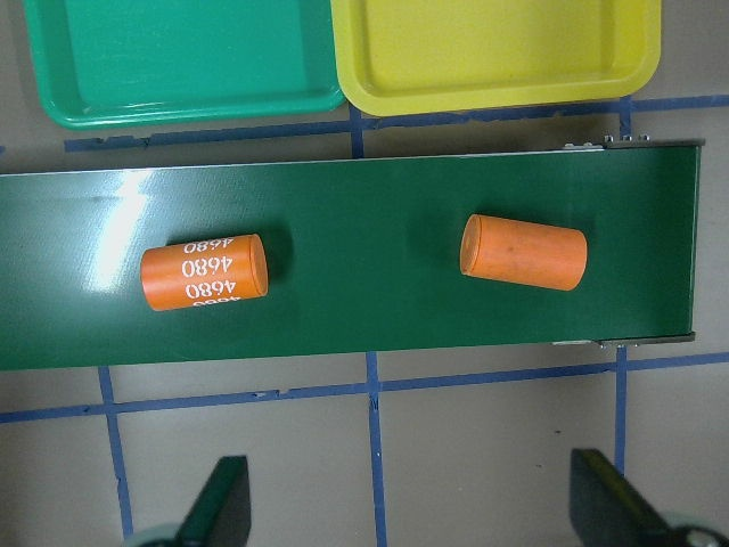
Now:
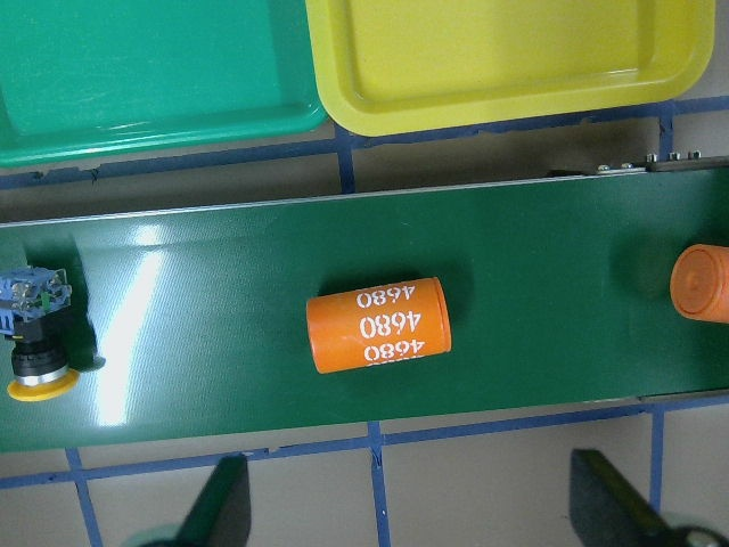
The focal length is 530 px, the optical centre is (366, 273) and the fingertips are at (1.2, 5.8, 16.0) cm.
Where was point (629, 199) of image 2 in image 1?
[586, 171]
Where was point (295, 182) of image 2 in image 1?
[312, 155]
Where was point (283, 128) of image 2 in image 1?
[305, 107]
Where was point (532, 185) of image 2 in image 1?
[498, 157]
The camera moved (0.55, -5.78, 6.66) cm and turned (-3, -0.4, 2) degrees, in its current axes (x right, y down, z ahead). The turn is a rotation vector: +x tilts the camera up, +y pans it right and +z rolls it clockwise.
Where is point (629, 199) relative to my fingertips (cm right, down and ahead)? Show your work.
Match in image 1: (586, 171)
Lens distortion: small
Corrected for the turn = (586, 171) rotated by (3, 0.4, -2) degrees = (589, 134)
Disparity in y = 134 - 199 = -65 px
Pixels from centre = 134 - 273 = -139 px
Depth = (focal length * move down - pixels from centre * move ahead) / disparity = (530 * (-5.78) - (-139) * 6.66) / (-65) = (-3063.4 - (-925.74)) / (-65) = -2137.66 / (-65) = 32.9 cm
Right of the camera = (x - centre x) * depth / focal length = (629 - 366) * 32.9 / 530 = 16.3 cm
Down from the camera = (y - centre y) * depth / focal length = (199 - 273) * 32.9 / 530 = -4.6 cm
Offset = (right, down, depth) - fingertips = (16.3, -4.6, 32.9) - (1.2, 5.8, 16.0) = (15.1, -10.4, 16.9) cm
Is that point where the fingertips would close? no
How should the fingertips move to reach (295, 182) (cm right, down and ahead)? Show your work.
Match in image 1: (312, 155)
Lens distortion: small
Corrected for the turn = (312, 155) rotated by (3, 0.4, -2) degrees = (310, 128)
Disparity in y = 128 - 182 = -54 px
Pixels from centre = 128 - 273 = -145 px
Depth = (focal length * move down - pixels from centre * move ahead) / disparity = (530 * (-5.78) - (-145) * 6.66) / (-54) = (-3063.4 - (-965.7)) / (-54) = -2097.7 / (-54) = 38.8 cm
Right of the camera = (x - centre x) * depth / focal length = (295 - 366) * 38.8 / 530 = -5.2 cm
Down from the camera = (y - centre y) * depth / focal length = (182 - 273) * 38.8 / 530 = -6.7 cm
Offset = (right, down, depth) - fingertips = (-5.2, -6.7, 38.8) - (1.2, 5.8, 16.0) = (-6.4, -12.5, 22.8) cm
Is that point where the fingertips would close? no
